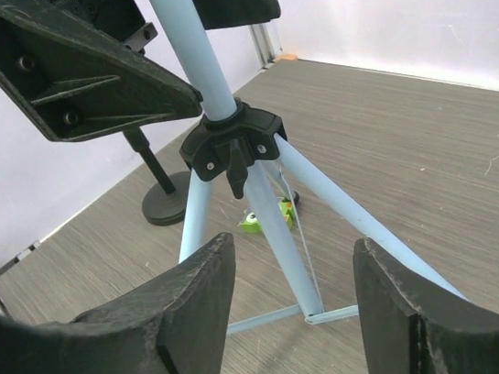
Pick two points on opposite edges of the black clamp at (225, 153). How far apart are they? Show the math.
Physical span ≈ 5.4 cm
Edge pixels: (202, 180), (264, 110)
Apparent span = sqrt((264 - 202)^2 + (180 - 110)^2) = 94 px
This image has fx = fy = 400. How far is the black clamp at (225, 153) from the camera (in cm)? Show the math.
Distance = focal length * physical span / apparent span = 400 * 5.4 / 94 = 23.0 cm
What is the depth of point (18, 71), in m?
0.174
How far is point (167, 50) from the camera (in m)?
0.782
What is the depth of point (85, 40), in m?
0.163
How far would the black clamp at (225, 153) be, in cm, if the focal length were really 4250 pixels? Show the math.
Distance = focal length * physical span / apparent span = 4250 * 5.4 / 94 = 244.1 cm
